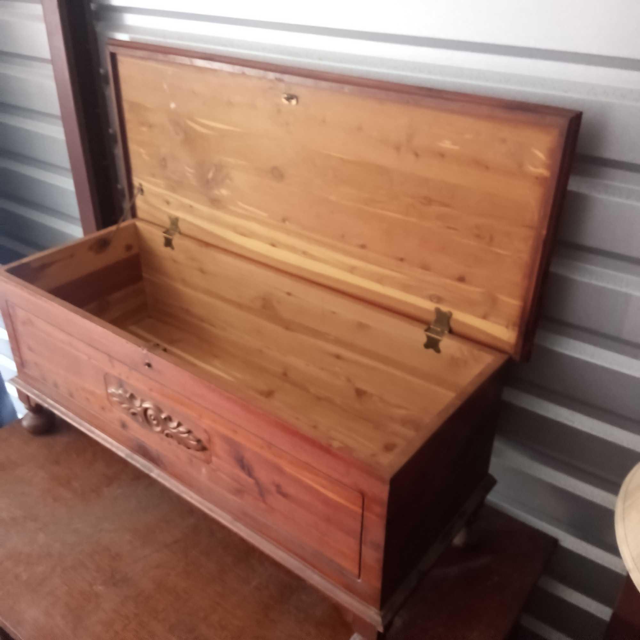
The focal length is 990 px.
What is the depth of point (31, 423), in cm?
223.7
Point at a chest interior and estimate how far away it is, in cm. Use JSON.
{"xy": [270, 335], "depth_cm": 229.2}
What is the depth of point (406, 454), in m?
1.598
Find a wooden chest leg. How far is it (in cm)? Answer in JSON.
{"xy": [36, 416], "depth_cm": 223.7}
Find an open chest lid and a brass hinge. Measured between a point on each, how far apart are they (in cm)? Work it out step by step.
Open chest lid: at (352, 182), depth ~ 195.3 cm
Brass hinge: at (437, 329), depth ~ 194.1 cm
Offset in the image plane ~ 33.3 cm
Depth offset = 195.3 - 194.1 = 1.2 cm
Distance = sqrt(offset in the image plane**2 + depth offset**2) = sqrt(33.3**2 + 1.2**2) = 33.3 cm
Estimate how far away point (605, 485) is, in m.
1.962
